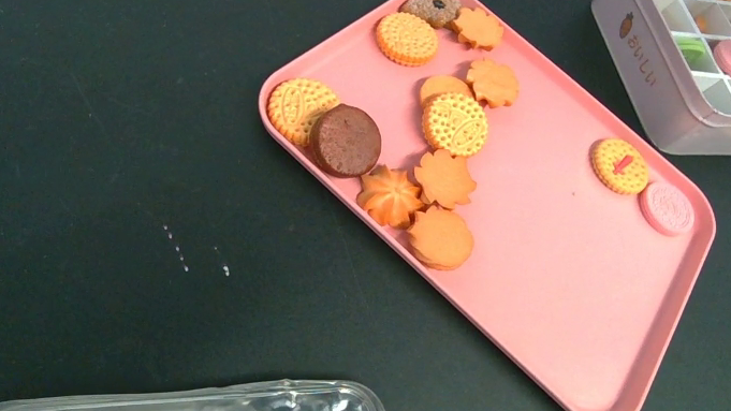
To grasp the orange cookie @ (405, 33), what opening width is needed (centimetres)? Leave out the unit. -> 4.8
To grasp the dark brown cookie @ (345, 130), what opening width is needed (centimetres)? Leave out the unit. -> 4.3
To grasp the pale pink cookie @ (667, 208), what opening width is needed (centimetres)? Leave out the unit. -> 4.4
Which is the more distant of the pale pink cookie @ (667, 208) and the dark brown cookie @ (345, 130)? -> pale pink cookie
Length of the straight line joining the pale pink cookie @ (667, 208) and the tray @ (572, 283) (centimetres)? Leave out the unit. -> 11.2
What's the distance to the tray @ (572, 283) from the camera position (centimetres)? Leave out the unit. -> 30.8
